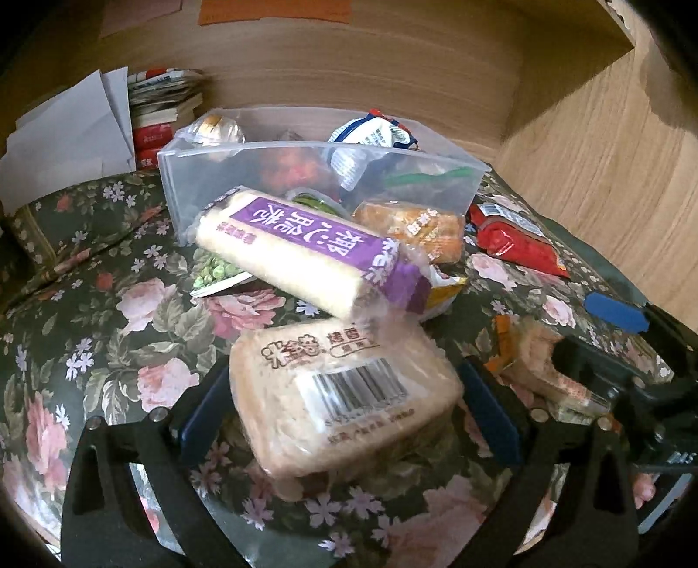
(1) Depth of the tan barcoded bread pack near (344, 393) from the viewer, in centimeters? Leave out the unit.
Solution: 7.7
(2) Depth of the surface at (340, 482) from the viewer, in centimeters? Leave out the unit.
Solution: 7.7
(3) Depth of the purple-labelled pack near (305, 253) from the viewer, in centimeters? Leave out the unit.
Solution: 10.0
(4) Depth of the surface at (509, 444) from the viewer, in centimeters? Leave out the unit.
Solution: 5.8
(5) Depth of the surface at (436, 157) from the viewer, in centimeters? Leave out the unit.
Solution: 17.6
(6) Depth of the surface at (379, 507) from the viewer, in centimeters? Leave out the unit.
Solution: 7.6
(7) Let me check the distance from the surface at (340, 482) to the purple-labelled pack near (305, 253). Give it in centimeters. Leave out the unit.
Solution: 8.7
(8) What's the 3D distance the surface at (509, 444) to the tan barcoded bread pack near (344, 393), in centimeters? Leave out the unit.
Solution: 5.4
